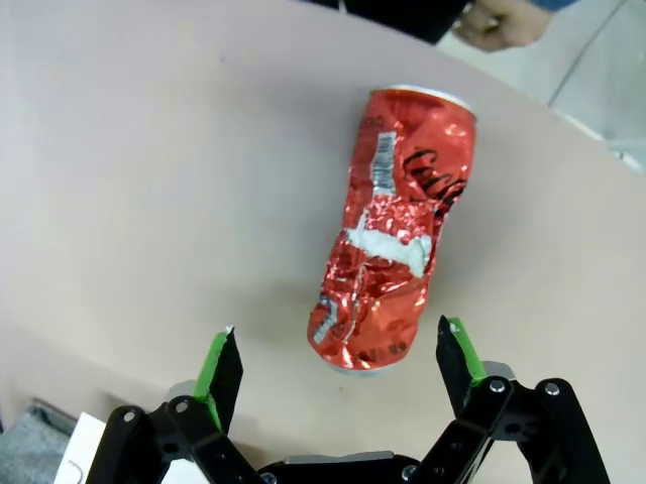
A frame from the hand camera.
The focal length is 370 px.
Between the table at (131, 182) and the crumpled red can at (392, 232), the nearer to the camera turns out to be the crumpled red can.
The vector from the point at (218, 392) to the table at (131, 182) has a length of 4.5 in.
The camera sees the point at (475, 376) at a depth of 4.0 in.
The estimated depth of the point at (201, 151) from the camera is 6.2 in.
The camera is separated from the point at (95, 118) by 6.4 in.
In this image, the depth of the point at (413, 300) is roughly 4.6 in.
